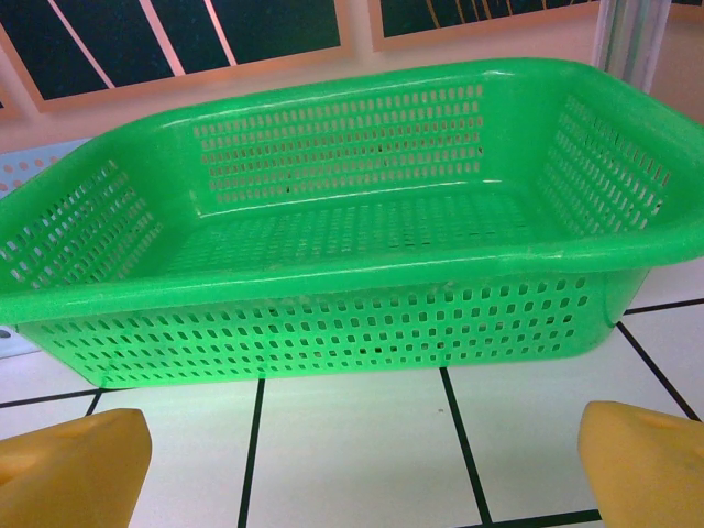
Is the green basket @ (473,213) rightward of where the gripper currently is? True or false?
true
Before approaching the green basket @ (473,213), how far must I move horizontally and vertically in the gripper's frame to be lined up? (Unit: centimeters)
right by 9.2 cm; down by 4.1 cm
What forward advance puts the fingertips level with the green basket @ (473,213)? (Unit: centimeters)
approx. 25.5 cm
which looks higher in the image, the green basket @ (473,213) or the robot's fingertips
the green basket @ (473,213)
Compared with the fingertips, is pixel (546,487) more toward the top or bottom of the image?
bottom
